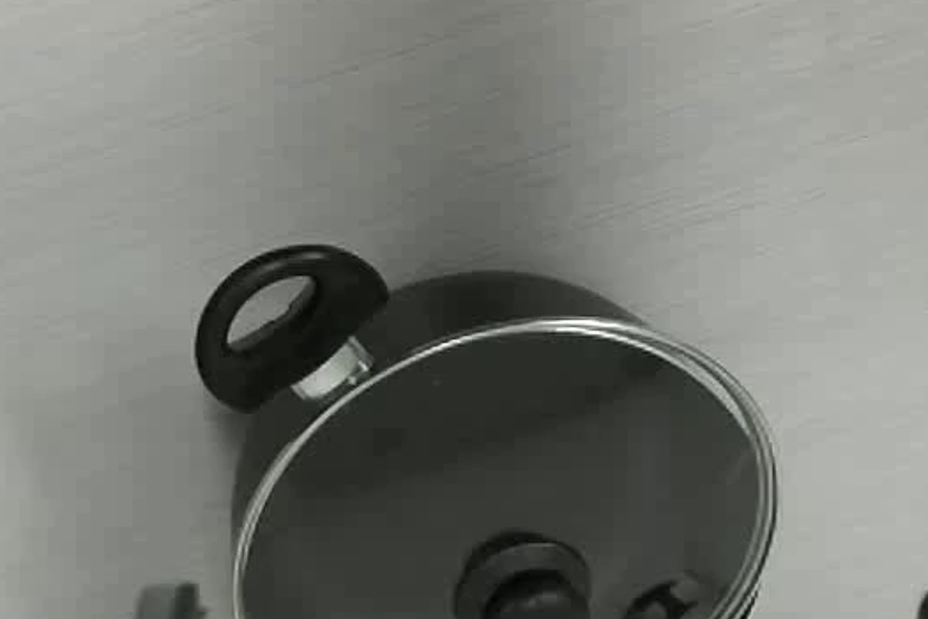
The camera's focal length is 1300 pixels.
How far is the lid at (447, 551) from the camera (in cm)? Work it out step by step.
Physical size: about 23.5 cm
Edges: (235, 551), (768, 551)
Size in pixels = 768 - 235 = 533 px
Depth = focal length * physical size / size in pixels = 1300 * 23.5 / 533 = 57.3 cm
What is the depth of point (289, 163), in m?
0.593
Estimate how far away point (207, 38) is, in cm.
56.4
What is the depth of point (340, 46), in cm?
57.1
